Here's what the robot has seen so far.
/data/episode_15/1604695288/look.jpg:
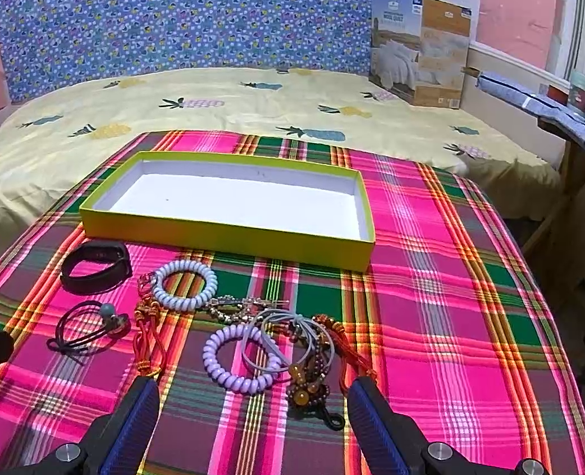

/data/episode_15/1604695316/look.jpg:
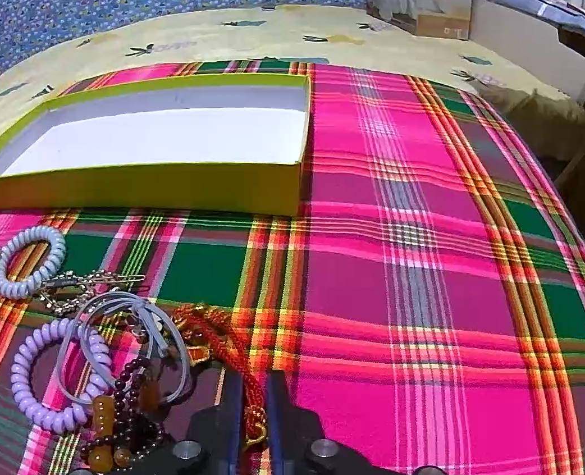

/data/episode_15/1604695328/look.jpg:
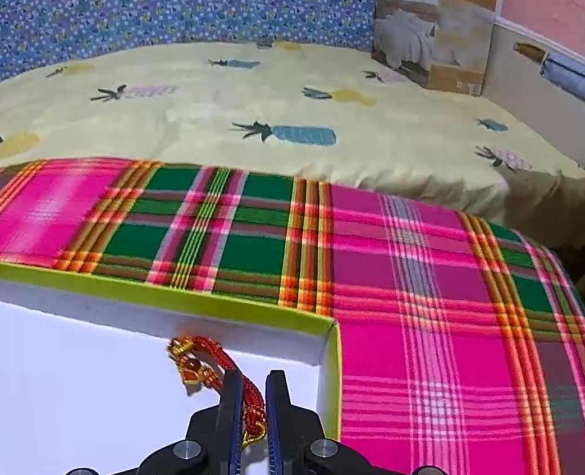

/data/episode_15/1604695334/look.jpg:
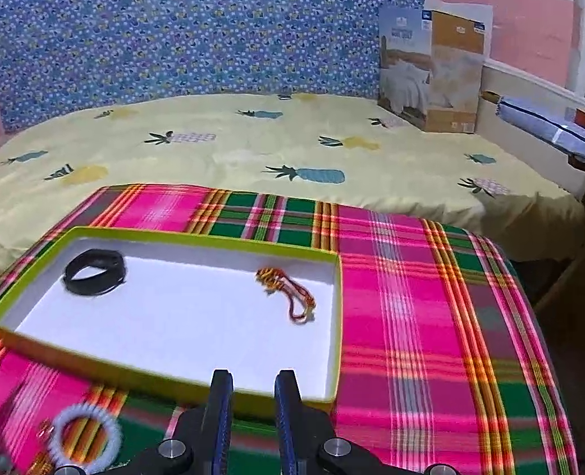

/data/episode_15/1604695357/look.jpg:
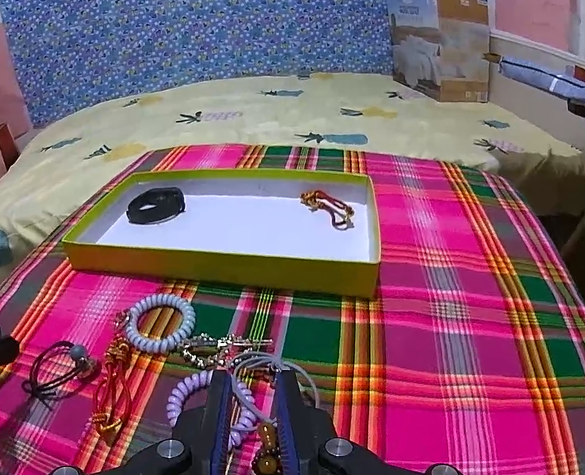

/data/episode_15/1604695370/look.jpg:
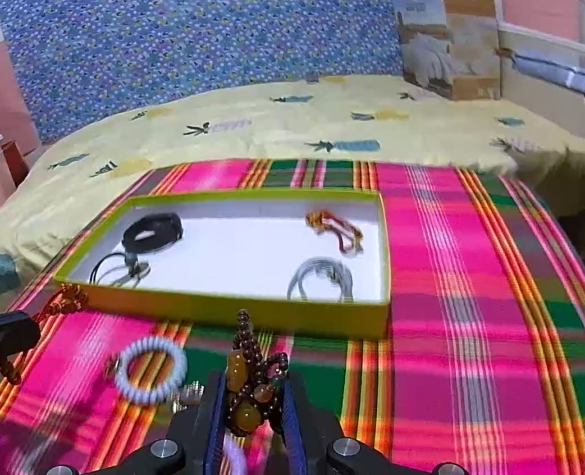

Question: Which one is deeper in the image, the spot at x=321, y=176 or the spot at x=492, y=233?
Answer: The spot at x=321, y=176

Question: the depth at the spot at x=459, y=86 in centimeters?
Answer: 120.9 cm

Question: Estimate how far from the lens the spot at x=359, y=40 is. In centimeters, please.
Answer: 141.0 cm

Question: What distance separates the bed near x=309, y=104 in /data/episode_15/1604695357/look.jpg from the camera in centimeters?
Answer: 109.3 cm

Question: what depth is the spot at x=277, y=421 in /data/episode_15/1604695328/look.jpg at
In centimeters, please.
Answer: 8.0 cm

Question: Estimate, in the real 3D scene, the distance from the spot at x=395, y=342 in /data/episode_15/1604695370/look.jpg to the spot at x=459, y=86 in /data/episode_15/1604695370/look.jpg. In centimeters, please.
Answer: 136.6 cm

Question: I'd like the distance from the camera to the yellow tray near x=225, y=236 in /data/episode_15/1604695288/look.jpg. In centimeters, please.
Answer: 29.4 cm

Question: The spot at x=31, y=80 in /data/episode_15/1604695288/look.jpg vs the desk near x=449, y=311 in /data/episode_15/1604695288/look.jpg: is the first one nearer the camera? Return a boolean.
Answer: False

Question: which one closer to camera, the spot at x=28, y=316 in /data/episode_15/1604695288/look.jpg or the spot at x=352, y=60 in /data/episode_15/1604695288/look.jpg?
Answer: The spot at x=28, y=316 in /data/episode_15/1604695288/look.jpg

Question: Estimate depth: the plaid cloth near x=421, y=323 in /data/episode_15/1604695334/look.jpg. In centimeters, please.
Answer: 28.8 cm

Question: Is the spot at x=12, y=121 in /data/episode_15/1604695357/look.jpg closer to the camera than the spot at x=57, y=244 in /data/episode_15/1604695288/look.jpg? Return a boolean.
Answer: False

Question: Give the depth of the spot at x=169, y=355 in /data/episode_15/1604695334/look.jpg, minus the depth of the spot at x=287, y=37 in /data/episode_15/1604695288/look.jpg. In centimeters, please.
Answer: -120.1 cm

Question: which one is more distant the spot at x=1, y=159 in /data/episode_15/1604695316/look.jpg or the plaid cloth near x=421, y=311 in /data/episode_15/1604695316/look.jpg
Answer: The spot at x=1, y=159 in /data/episode_15/1604695316/look.jpg

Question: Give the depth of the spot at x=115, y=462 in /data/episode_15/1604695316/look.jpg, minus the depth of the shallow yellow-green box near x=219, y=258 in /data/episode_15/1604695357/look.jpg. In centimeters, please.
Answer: -17.0 cm

